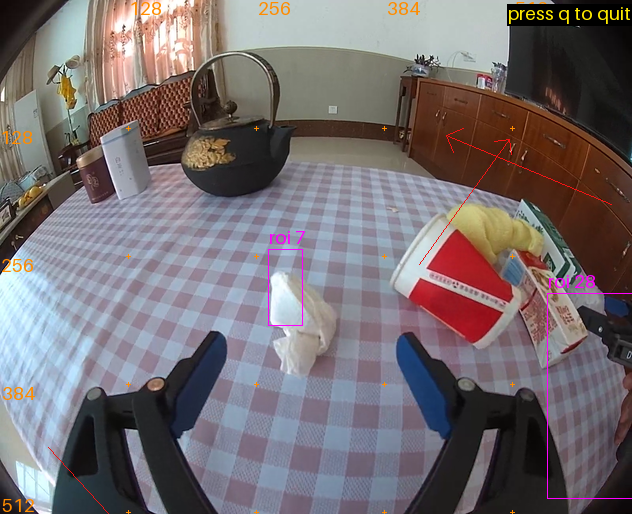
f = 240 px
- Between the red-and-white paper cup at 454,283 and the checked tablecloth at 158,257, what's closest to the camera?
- the red-and-white paper cup
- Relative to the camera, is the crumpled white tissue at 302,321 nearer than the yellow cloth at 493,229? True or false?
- true
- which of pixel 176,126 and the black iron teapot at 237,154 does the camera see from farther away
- pixel 176,126
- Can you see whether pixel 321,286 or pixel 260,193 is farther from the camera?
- pixel 260,193
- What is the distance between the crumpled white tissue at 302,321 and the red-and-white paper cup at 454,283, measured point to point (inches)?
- 3.6 in
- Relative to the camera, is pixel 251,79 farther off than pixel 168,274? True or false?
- true
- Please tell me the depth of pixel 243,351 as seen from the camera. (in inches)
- 5.7 in
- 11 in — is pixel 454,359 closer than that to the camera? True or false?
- true
